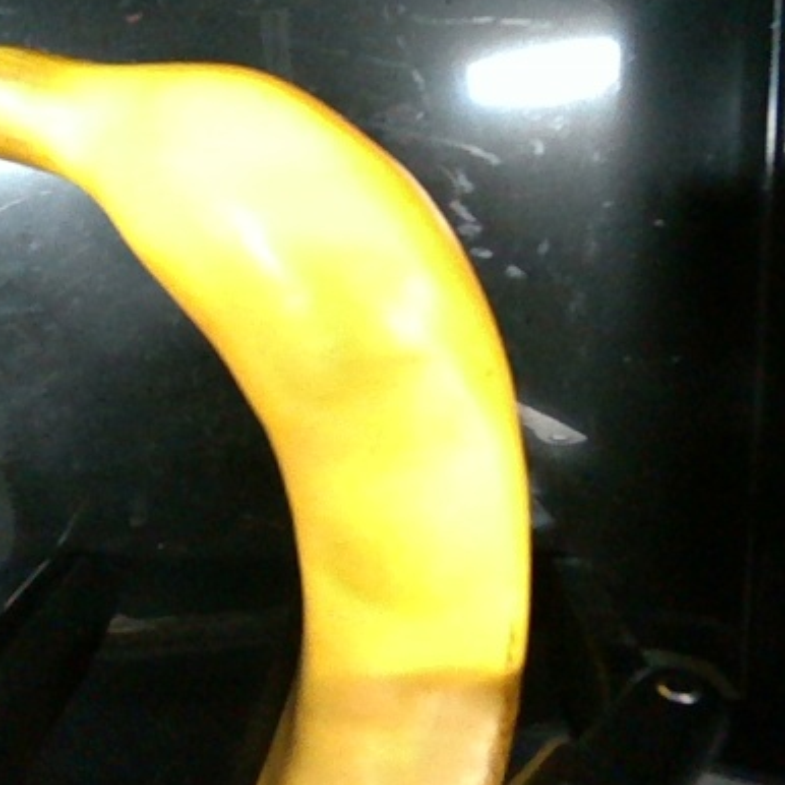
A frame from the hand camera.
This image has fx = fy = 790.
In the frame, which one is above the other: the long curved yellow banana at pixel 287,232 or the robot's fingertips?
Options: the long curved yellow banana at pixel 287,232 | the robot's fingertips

the long curved yellow banana at pixel 287,232

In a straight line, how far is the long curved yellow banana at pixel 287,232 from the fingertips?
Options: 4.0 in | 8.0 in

4.0 in

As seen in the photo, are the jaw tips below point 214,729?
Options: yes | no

no

